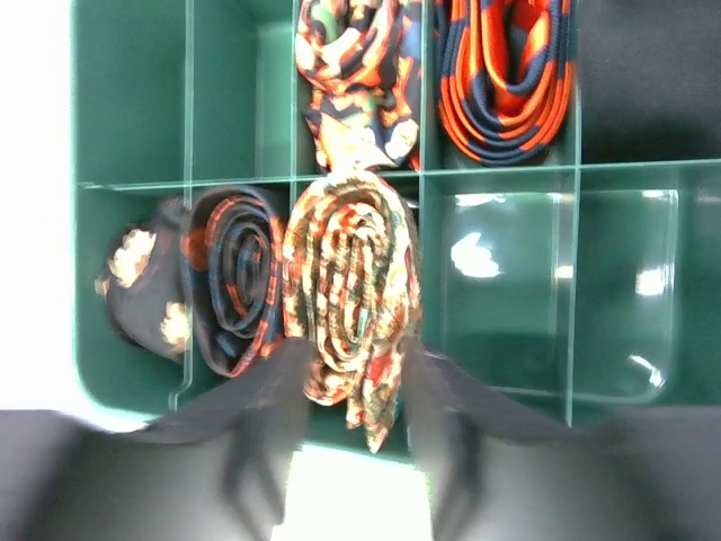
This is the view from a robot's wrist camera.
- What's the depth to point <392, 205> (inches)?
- 6.5 inches
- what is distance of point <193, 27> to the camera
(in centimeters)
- 22.1 centimeters
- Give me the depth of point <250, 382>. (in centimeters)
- 9.5 centimeters
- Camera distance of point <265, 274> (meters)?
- 0.219 meters
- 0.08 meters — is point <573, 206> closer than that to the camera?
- nope
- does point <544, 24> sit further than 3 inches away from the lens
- yep
